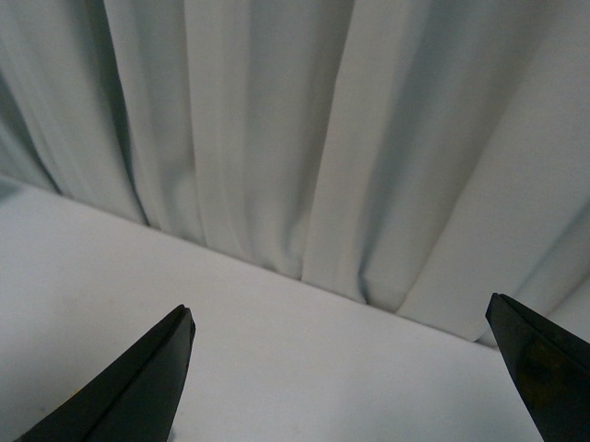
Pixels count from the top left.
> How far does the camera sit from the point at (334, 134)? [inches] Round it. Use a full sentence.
The point at (334, 134) is at a depth of 12 in.
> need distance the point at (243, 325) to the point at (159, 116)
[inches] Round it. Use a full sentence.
The distance from the point at (243, 325) to the point at (159, 116) is 10 in.
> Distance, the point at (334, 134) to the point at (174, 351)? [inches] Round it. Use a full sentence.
distance from the point at (334, 134) to the point at (174, 351) is roughly 10 in
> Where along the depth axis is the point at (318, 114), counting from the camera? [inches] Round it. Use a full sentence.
Relative to the camera, the point at (318, 114) sits at a depth of 13 in.
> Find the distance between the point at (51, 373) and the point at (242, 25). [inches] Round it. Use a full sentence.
Measured in 3D, the distance from the point at (51, 373) to the point at (242, 25) is 15 in.
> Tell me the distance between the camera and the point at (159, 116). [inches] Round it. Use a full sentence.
The distance from the camera to the point at (159, 116) is 15 in.
